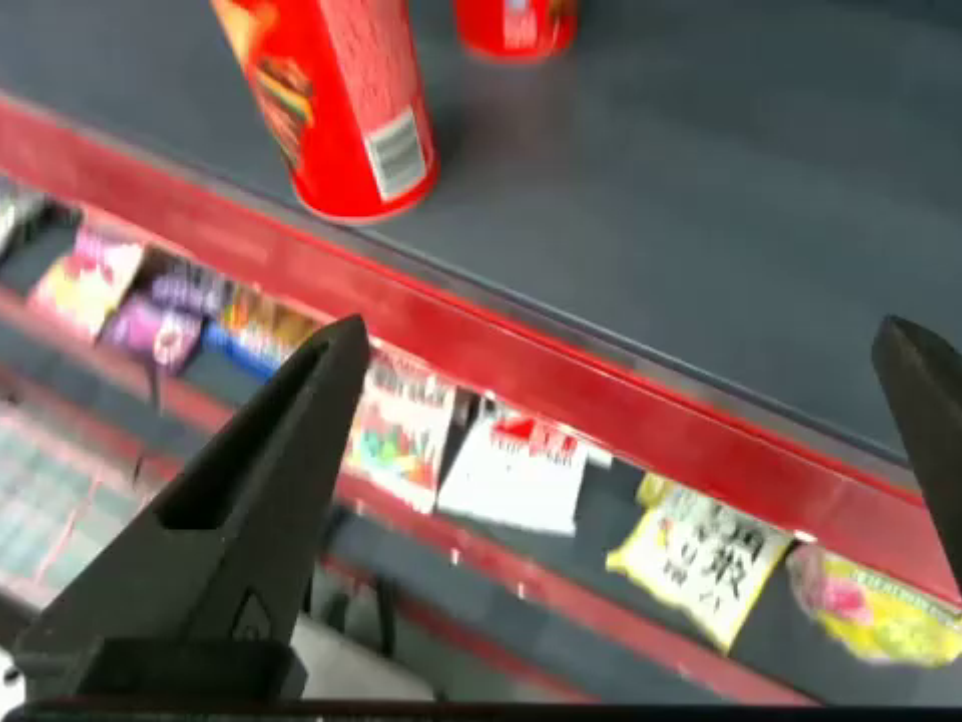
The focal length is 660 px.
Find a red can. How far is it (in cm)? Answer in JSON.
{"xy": [325, 59], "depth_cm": 22.5}
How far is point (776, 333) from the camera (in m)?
0.27
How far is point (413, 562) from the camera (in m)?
0.93
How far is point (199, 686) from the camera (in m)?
0.06
